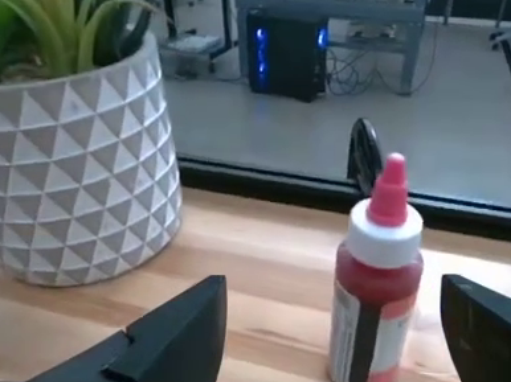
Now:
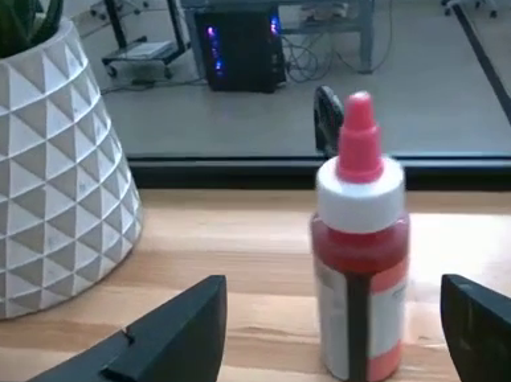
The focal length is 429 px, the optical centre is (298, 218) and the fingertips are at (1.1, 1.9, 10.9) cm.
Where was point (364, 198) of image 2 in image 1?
[388, 239]
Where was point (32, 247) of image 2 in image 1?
[90, 229]
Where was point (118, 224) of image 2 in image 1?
[162, 218]
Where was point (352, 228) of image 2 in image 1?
[373, 262]
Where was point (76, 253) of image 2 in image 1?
[124, 239]
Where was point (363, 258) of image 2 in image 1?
[378, 288]
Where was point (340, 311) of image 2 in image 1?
[350, 330]
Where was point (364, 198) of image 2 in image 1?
[387, 240]
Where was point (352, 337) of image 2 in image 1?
[357, 354]
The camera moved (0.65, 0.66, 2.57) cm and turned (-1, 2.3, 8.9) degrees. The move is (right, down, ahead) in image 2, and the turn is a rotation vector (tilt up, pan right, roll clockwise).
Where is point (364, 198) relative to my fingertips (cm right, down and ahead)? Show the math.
Same point in image 1: (388, 239)
Lens distortion: small
Without the rotation = (388, 239) rotated by (1, -2.3, -8.9) degrees = (372, 219)
Parallax in y = 219 - 198 = 21 px
Pixels from centre = 219 - 218 = 1 px
Depth = (focal length · move down - pixels from centre · move ahead) / parallax = (429 · 0.66 - 1 · 2.57) / 21 = (283.14 - 2.57) / 21 = 280.57 / 21 = 13.4 cm
Right of the camera = (x - centre x) · depth / focal length = (364 - 298) · 13.4 / 429 = 2.1 cm
Down from the camera = (y - centre y) · depth / focal length = (198 - 218) · 13.4 / 429 = -0.6 cm
Offset = (right, down, depth) - fingertips = (2.1, -0.6, 13.4) - (1.1, 1.9, 10.9) = (1.0, -2.5, 2.5) cm
Between the fingers? no
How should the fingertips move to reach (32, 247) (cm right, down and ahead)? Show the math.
Same point in image 1: (90, 229)
Lens distortion: small
Without the rotation = (90, 229) rotated by (1, -2.3, -8.9) degrees = (72, 256)
Parallax in x = 72 - 32 = 40 px
Pixels from centre = 72 - 298 = -226 px
Depth = (focal length · move right - pixels from centre · move ahead) / parallax = (429 · 0.65 - (-226) · 2.57) / 40 = (278.85 - (-580.82)) / 40 = 859.67 / 40 = 21.5 cm
Right of the camera ≈ -13.5 cm
Down from the camera ≈ 1.5 cm
Offset = (right, down, depth) - fingertips = (-13.5, 1.5, 21.5) - (1.1, 1.9, 10.9) = (-14.6, -0.4, 10.6) cm
Between the fingers? no
